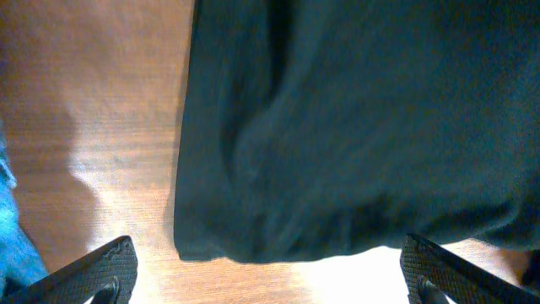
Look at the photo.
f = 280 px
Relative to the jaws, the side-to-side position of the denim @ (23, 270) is fourteen centimetres left.
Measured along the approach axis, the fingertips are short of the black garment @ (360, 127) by nine centimetres.
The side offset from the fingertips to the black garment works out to six centimetres right.
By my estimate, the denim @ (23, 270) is fifteen centimetres from the camera.
